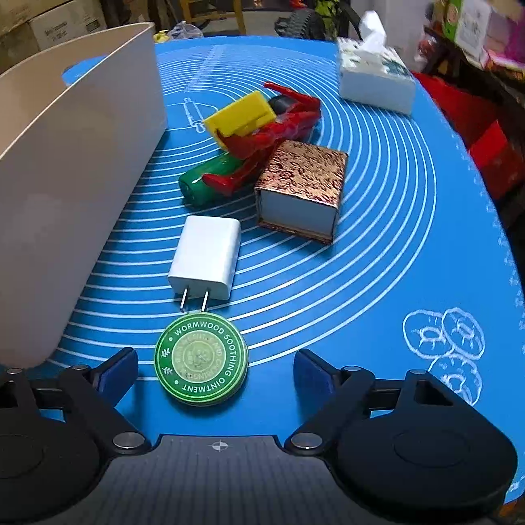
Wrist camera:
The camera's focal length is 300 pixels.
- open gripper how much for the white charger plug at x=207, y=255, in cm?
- About 3.6 centimeters.
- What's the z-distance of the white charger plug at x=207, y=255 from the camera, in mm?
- About 172 millimeters.
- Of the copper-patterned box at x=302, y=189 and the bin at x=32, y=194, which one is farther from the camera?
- The copper-patterned box.
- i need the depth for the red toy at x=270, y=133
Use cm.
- About 17.8 centimeters.
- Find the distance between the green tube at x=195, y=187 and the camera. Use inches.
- About 7.9 inches.
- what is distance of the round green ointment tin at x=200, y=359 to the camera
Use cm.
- About 14.2 centimeters.
